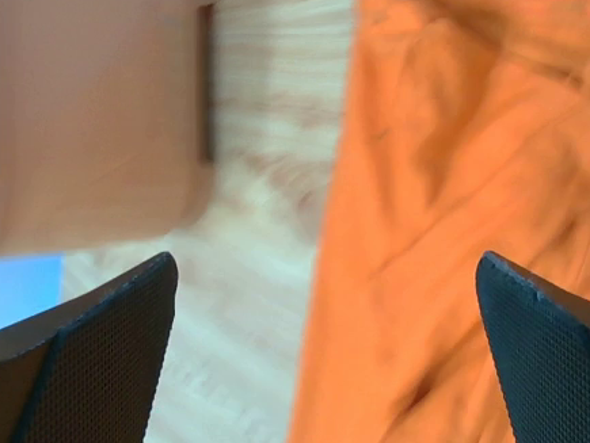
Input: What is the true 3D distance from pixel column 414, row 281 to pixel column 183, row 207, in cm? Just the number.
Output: 20.4
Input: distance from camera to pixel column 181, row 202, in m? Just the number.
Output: 0.406
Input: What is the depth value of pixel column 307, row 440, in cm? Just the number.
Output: 35.6
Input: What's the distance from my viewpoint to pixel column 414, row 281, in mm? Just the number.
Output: 280
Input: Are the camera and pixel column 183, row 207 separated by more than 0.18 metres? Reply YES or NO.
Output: YES
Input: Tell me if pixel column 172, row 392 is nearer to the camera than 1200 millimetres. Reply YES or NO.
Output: YES
